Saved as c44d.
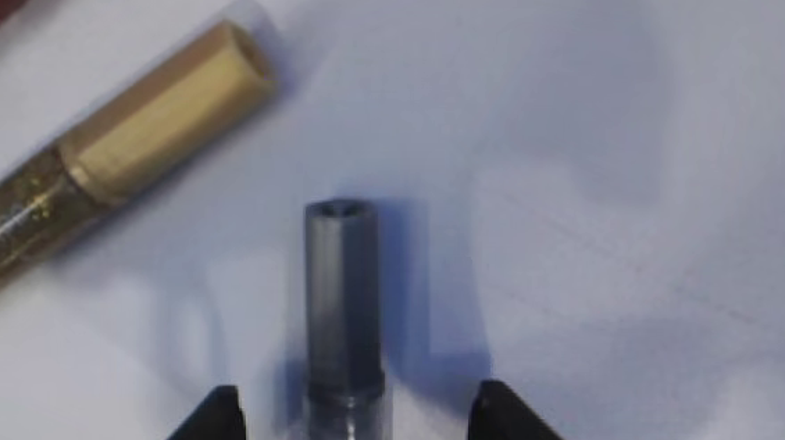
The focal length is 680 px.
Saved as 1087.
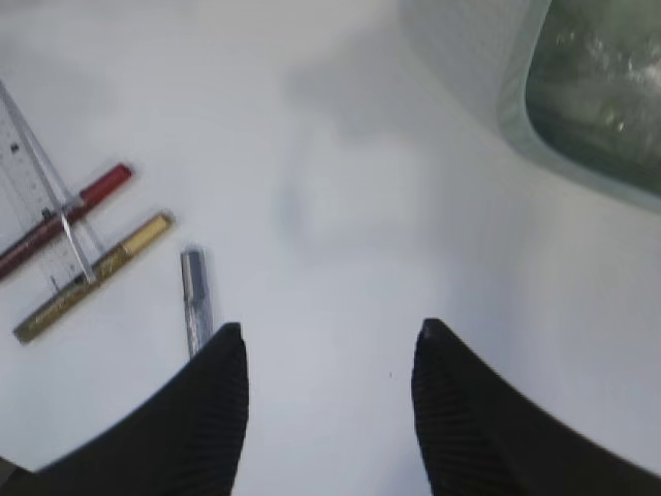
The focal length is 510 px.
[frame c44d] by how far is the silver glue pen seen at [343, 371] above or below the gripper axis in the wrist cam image Up: 1.2 centimetres
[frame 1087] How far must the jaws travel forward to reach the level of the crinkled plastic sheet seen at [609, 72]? 22.0 centimetres
